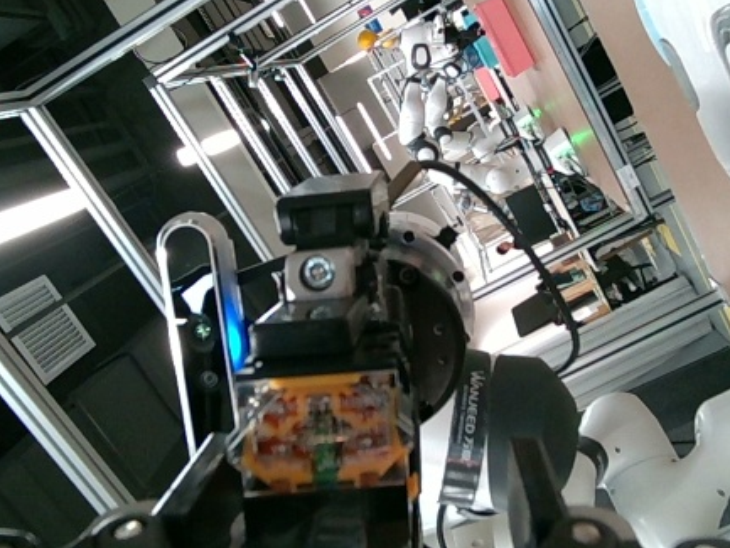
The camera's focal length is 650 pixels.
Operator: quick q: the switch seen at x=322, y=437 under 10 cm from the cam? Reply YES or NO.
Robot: NO.
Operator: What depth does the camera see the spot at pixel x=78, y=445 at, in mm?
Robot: 1138 mm.
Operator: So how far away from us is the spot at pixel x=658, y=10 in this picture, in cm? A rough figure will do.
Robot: 47 cm.
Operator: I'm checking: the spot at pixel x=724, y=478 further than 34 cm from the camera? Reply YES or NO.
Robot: YES.
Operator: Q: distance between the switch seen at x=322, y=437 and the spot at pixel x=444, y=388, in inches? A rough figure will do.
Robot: 7 in.
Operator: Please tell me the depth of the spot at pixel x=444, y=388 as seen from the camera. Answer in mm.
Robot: 334 mm.
